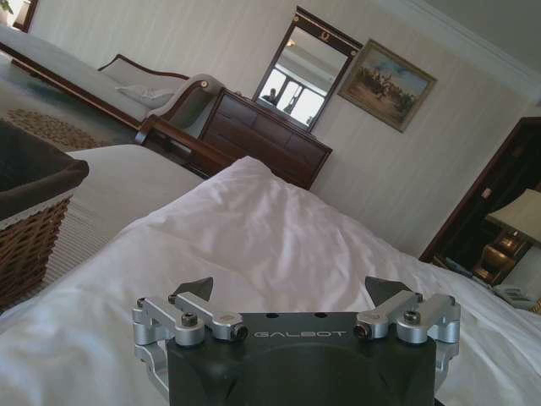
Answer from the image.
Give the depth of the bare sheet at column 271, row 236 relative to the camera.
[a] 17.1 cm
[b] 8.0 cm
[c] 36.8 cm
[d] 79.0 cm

[d]

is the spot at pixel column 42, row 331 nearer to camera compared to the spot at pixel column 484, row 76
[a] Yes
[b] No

[a]

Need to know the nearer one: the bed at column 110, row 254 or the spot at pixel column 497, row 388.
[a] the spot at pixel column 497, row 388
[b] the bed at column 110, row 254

[b]

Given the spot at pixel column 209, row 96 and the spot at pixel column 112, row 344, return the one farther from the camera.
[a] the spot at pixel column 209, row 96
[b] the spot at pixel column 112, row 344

[a]

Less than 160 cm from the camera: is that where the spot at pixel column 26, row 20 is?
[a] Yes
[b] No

[b]

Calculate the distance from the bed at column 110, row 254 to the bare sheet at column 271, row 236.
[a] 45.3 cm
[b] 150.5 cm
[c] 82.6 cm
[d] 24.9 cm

[a]

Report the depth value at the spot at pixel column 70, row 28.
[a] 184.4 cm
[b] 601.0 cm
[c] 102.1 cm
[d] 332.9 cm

[d]

